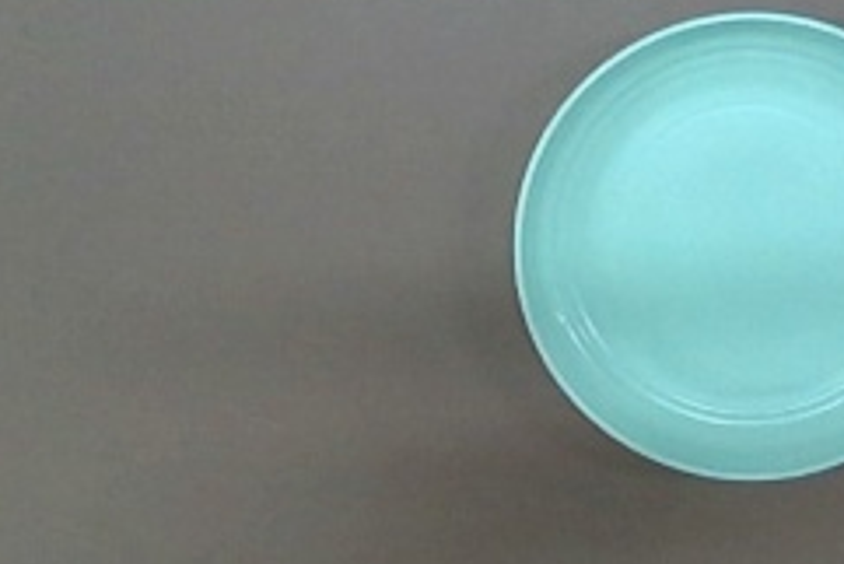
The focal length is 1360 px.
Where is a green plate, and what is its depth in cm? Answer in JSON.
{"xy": [758, 232], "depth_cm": 58.3}
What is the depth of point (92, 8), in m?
0.584
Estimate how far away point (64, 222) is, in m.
0.598
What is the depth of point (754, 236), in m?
0.583
